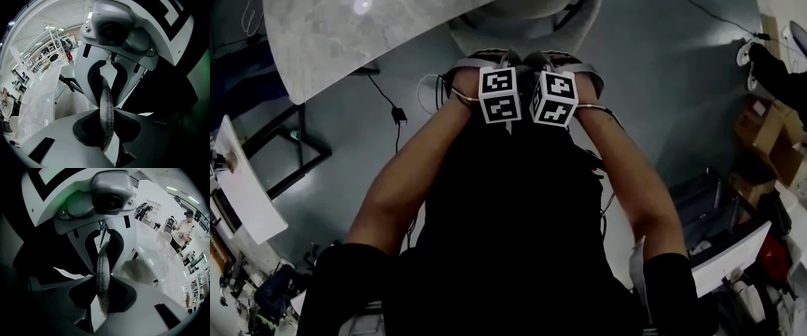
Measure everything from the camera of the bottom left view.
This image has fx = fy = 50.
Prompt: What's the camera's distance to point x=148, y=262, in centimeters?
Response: The range from the camera to point x=148, y=262 is 16.4 cm.

